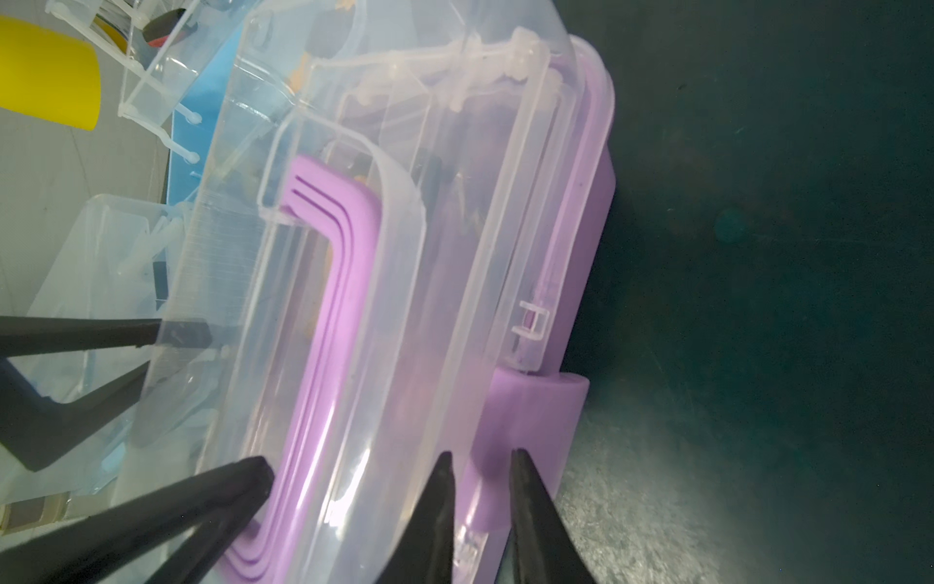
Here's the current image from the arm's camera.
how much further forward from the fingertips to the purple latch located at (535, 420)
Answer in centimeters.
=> 2.0 cm
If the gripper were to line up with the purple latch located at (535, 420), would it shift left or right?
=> Right
